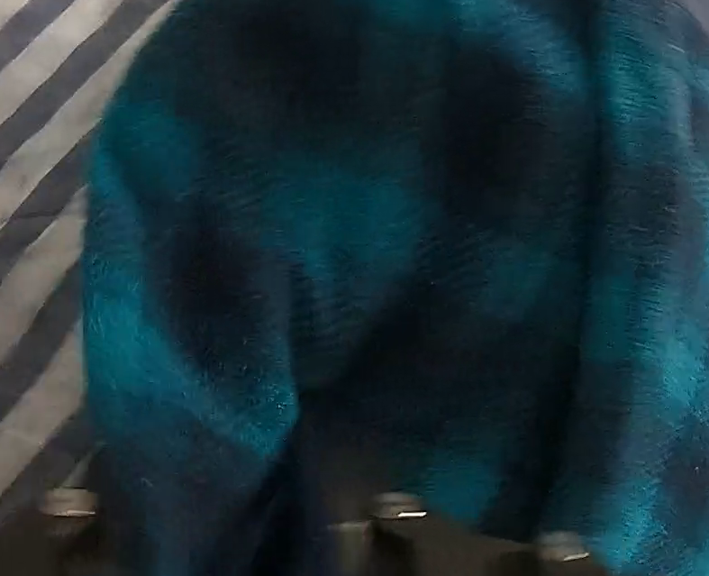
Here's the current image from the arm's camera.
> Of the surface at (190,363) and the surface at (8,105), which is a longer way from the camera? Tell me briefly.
The surface at (8,105), I'd say.
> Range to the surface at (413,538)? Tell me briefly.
It's 75 mm away.
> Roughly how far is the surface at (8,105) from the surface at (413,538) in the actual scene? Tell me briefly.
About 148 mm apart.
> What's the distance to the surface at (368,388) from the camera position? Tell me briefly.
I'd estimate 119 mm.
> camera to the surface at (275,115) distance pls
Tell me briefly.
Estimated at 112 mm.
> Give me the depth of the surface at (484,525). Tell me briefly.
I'd say 118 mm.
